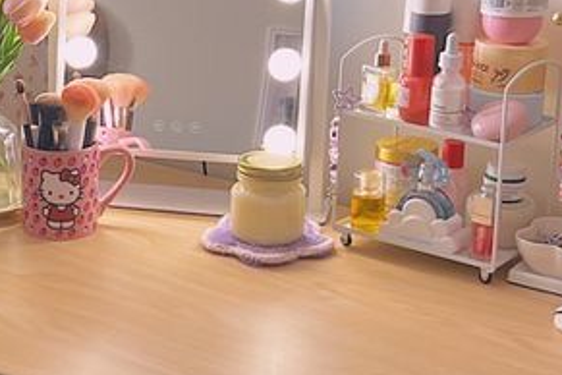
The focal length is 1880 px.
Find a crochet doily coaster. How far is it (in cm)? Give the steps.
Location: (267, 252)
Edges: (201, 242), (333, 248)
Size in the image = √((333 - 201)² + (248 - 242)²) = 132 px
Actual size ≈ 13.6 cm
Distance = focal length · actual size / size in the image = 1880 · 13.6 / 132 = 193.7 cm
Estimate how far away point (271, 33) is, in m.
2.054
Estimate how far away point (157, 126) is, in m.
2.107
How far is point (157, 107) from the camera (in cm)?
211.1
